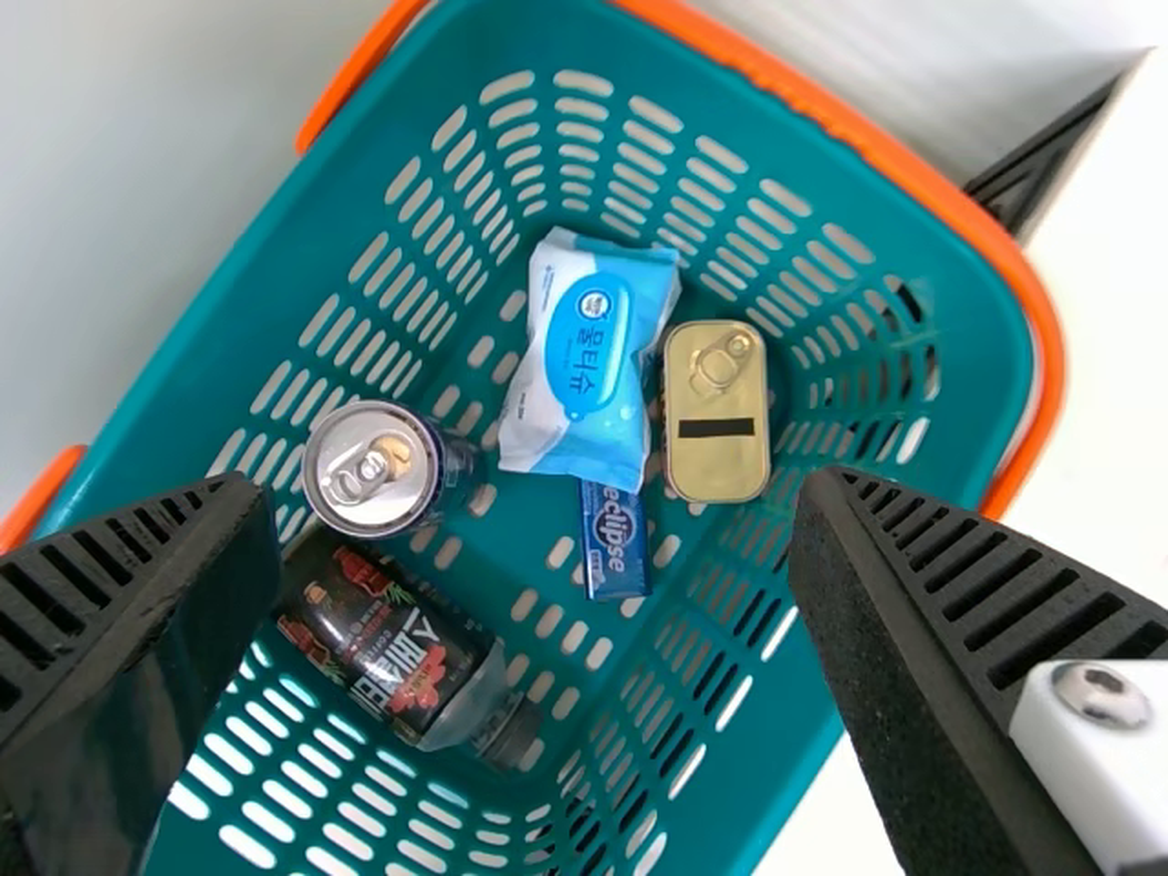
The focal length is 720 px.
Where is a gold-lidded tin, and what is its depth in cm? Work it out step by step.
Position in the image: (716, 356)
Opposite edges: (713, 320), (718, 502)
Apparent size = sqrt((718 - 713)^2 + (502 - 320)^2) = 182 px
Actual size ≈ 10.1 cm
Depth = focal length * actual size / apparent size = 720 * 10.1 / 182 = 40.0 cm
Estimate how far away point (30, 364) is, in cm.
33.4
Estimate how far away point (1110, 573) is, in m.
0.30
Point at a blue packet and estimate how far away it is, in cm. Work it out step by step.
Position in the image: (603, 300)
Opposite edges: (568, 474), (611, 242)
Apparent size = sqrt((611 - 568)^2 + (474 - 242)^2) = 236 px
Actual size ≈ 13.7 cm
Depth = focal length * actual size / apparent size = 720 * 13.7 / 236 = 41.8 cm
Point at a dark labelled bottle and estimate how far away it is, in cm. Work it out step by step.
Position in the image: (420, 665)
Opposite edges: (363, 707), (448, 600)
Apparent size = sqrt((448 - 363)^2 + (707 - 600)^2) = 137 px
Actual size ≈ 6.7 cm
Depth = focal length * actual size / apparent size = 720 * 6.7 / 137 = 35.2 cm
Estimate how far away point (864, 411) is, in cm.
34.7
